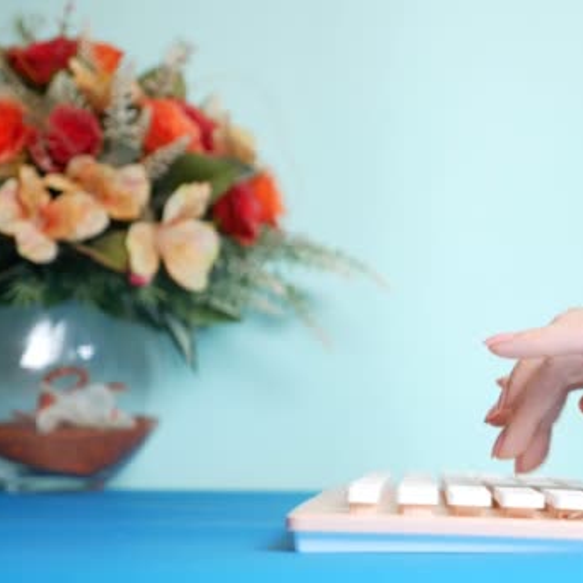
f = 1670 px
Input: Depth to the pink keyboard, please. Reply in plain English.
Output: Somewhere near 24.9 inches.
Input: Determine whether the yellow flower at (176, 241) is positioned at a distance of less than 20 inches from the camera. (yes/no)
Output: no
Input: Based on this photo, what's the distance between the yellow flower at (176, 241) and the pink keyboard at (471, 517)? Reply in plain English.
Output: Best guess: 18.8 inches.
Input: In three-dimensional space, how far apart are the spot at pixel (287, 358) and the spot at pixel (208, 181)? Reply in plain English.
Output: They're about 7.8 inches apart.
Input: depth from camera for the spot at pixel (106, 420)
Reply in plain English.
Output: 43.2 inches or so.
